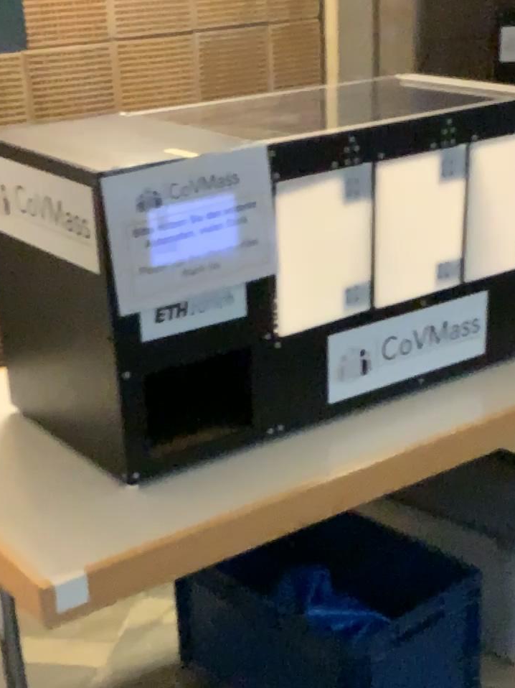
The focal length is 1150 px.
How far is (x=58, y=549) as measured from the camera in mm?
1683

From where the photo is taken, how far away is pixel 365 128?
6.60ft

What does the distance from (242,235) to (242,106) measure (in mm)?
470

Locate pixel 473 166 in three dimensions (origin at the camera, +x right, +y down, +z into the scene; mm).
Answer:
(397, -326, 2143)

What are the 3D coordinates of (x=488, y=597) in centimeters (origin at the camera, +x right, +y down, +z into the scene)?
(51, 55, 248)

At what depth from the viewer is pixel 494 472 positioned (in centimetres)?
270

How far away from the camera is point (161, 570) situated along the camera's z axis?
1708 millimetres

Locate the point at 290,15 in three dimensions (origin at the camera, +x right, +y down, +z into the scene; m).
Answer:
(0.09, -0.92, 3.29)

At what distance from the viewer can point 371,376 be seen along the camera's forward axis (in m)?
2.12

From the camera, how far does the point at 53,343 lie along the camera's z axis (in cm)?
195

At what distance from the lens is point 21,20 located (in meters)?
2.79

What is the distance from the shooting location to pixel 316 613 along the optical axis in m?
2.40

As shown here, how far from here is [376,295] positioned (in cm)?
207
